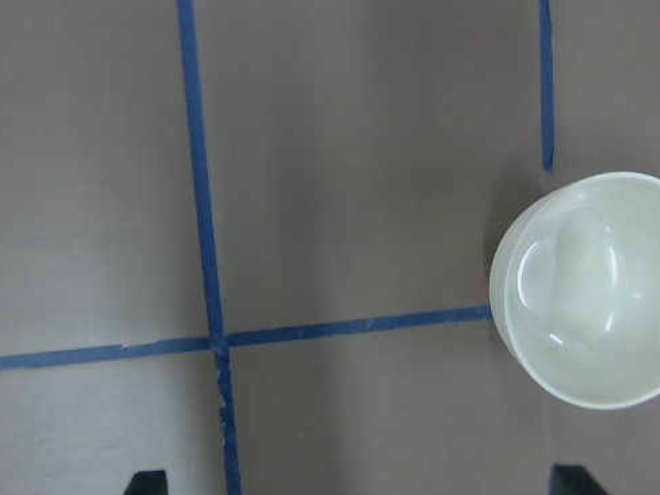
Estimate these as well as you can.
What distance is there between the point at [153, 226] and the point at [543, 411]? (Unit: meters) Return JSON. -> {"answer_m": 0.312}
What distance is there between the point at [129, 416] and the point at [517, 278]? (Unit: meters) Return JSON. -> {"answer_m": 0.282}
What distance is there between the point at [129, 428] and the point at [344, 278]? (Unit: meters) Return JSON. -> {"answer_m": 0.174}
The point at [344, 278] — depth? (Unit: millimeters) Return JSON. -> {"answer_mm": 424}
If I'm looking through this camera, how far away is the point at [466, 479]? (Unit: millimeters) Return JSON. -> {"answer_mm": 457}
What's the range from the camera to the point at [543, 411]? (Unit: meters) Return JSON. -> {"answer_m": 0.466}
